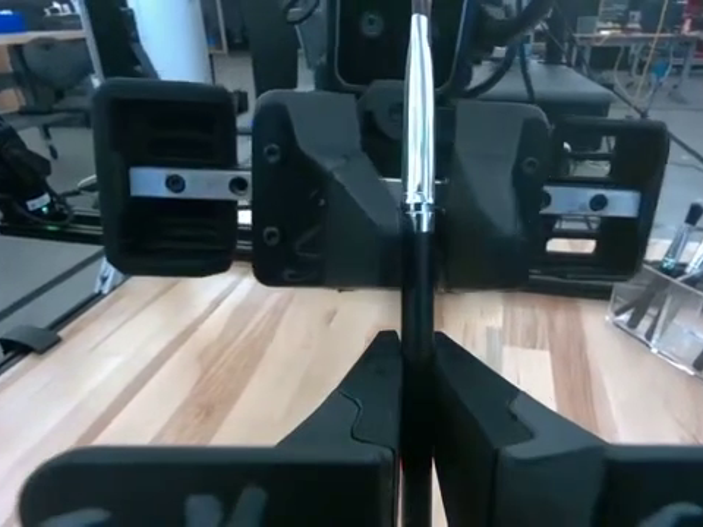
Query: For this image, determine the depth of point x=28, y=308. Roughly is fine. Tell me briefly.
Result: It's about 2.05 metres away.
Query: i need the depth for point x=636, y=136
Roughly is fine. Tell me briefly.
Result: Somewhere near 0.16 metres.
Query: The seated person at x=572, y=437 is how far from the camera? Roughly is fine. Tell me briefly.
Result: I can't spot any seated person.
